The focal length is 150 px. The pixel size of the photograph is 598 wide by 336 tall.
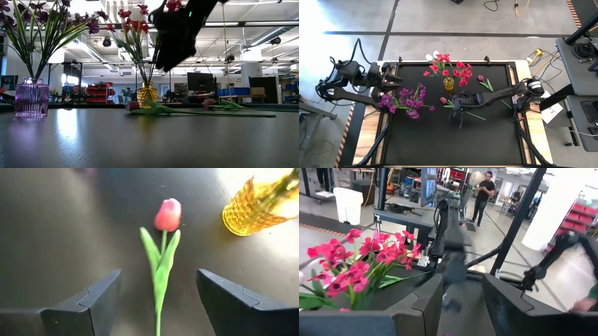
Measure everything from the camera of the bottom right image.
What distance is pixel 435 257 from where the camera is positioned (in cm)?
85.1

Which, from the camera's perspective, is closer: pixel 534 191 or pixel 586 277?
pixel 534 191

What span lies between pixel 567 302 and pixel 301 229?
4.404 metres

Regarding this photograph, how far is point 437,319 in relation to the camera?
0.085m

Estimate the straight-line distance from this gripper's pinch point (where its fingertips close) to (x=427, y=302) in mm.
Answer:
49

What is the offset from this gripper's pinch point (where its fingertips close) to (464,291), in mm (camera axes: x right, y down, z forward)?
(64, 177, 672)

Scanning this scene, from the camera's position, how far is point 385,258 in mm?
362

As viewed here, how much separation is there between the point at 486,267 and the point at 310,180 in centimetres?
425.8

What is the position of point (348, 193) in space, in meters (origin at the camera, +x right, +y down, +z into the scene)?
(-1.754, -1.038, 2.585)

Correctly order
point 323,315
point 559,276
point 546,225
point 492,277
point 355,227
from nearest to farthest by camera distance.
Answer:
point 323,315 < point 492,277 < point 355,227 < point 559,276 < point 546,225

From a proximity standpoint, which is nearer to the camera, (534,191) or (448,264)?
(448,264)

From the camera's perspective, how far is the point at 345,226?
2659mm

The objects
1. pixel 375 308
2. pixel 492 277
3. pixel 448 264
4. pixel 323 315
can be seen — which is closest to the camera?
pixel 323 315

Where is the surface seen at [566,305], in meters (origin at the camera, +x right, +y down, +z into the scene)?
(1.895, 0.841, 2.441)

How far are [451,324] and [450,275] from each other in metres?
0.290

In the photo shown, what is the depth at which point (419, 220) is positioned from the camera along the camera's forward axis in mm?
1135

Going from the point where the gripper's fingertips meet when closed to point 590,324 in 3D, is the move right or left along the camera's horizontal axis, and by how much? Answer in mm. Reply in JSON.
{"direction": "right", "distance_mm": 22}

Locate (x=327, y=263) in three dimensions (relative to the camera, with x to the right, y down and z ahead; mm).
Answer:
(-225, 18, 276)

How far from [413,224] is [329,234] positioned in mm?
2032

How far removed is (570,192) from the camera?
366.9cm

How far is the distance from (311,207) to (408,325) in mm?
4036

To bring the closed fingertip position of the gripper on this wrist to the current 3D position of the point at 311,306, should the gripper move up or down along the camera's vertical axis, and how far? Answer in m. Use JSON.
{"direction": "down", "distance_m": 0.078}

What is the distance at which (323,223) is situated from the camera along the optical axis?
2537 mm

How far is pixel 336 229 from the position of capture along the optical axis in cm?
250.8

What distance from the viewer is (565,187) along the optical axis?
12.092 feet

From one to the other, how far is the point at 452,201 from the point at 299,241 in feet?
8.134

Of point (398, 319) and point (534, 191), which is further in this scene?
point (534, 191)
